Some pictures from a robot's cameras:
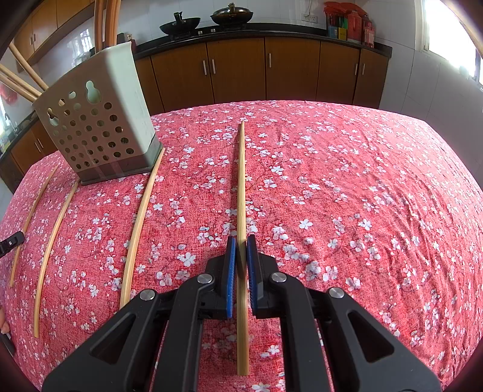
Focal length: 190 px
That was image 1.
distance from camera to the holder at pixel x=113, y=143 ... 0.157 meters
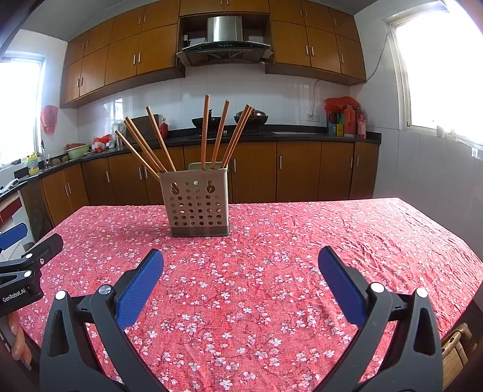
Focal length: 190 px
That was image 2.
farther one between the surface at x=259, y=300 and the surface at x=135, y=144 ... the surface at x=135, y=144
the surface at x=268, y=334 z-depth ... 0.169 meters
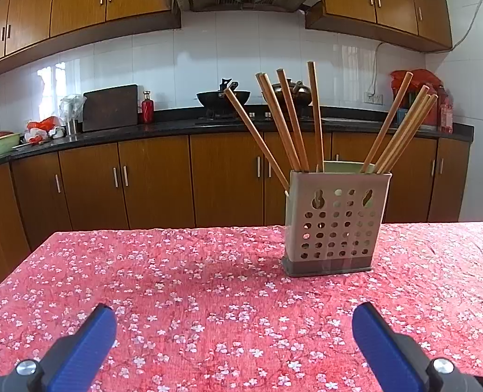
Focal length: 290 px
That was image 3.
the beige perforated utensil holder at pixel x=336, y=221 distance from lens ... 0.341 meters
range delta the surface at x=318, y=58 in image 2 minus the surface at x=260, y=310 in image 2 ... 1.146 meters
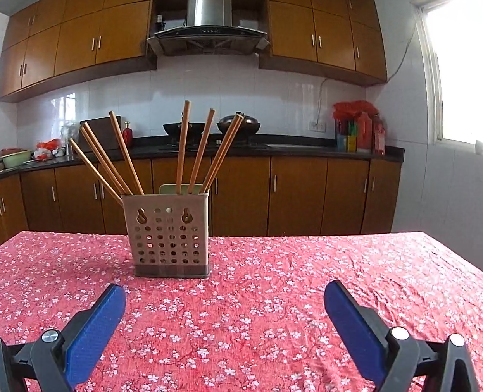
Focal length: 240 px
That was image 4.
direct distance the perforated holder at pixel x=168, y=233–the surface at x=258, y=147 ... 1.303 meters
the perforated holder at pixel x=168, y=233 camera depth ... 0.341 meters
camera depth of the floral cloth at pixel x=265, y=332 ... 0.253 meters
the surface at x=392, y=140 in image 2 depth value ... 1.294 meters
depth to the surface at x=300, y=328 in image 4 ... 0.259 meters
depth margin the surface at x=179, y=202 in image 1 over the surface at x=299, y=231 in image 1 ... 0.026 meters
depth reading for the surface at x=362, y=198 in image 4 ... 1.666 meters
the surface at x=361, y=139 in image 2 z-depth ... 1.471 meters
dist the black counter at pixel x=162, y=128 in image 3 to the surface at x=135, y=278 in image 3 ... 1.208 meters
